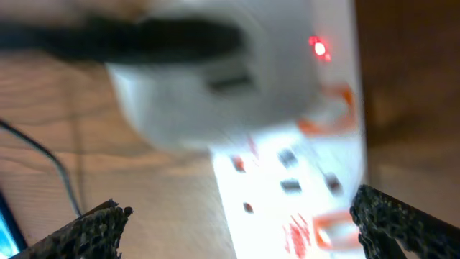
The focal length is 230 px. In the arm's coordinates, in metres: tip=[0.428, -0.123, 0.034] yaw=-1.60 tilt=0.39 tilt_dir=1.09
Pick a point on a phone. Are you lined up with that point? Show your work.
Phone: at (13, 244)
Spot straight below the gripper: (243, 187)
Error right in the picture ≈ -0.287 m
Error up in the picture ≈ -0.144 m
Picture right, in the arm's axes = (cos(yaw), sin(yaw)) = (cos(-1.60), sin(-1.60)) = (-0.029, -1.000)
Picture up, in the arm's axes = (-sin(yaw), cos(yaw)) = (1.000, -0.029)
Move = error right * picture right + error up * picture up = -0.287 * (-0.029, -1.000) + (-0.144) * (1.000, -0.029) = (-0.136, 0.291) m
New position = tip + move = (0.428, -0.123) + (-0.136, 0.291) = (0.292, 0.168) m
Length of the move = sqrt((-0.136)^2 + 0.291^2) = 0.321 m
Lined up (within 0.02 m)? 0.321 >= 0.02, so no
